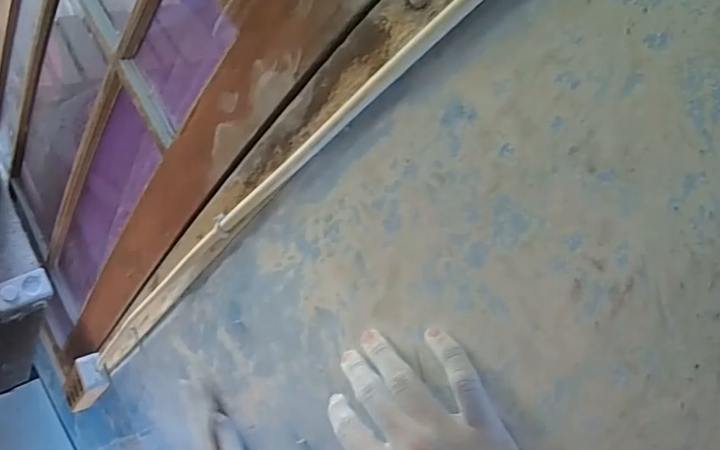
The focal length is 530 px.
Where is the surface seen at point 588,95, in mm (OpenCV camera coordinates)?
(108, -65, 227)

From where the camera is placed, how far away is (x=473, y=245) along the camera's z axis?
0.938 feet

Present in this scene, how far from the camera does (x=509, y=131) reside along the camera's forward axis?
0.258 meters

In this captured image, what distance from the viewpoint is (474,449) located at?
27.1cm

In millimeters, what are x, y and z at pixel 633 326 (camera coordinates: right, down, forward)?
(135, 39, 229)

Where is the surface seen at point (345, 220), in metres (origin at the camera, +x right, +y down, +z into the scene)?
(-0.010, -0.003, 0.345)

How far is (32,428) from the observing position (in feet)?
3.367

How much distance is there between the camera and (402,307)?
32.9 centimetres

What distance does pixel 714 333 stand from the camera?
200mm

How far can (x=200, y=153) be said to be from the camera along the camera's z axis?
42.8 centimetres

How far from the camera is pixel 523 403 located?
28.0 centimetres

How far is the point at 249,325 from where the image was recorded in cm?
44.7
